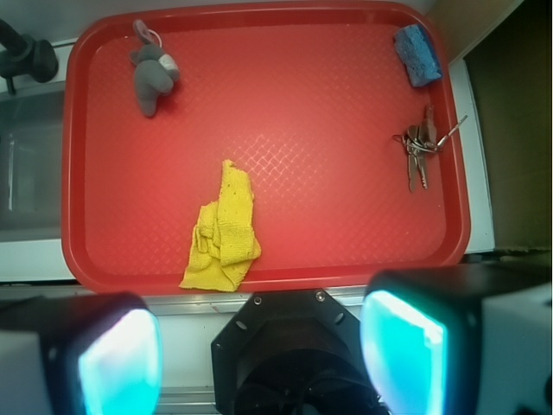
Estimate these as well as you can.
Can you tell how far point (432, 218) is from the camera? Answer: approximately 29.9 cm
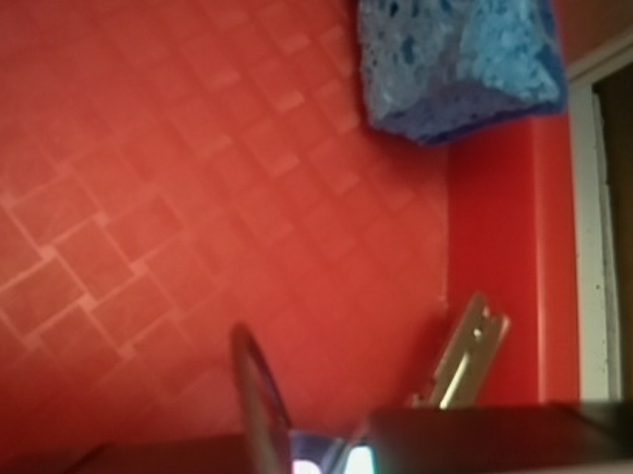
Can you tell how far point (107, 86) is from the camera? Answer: approximately 7.9 cm
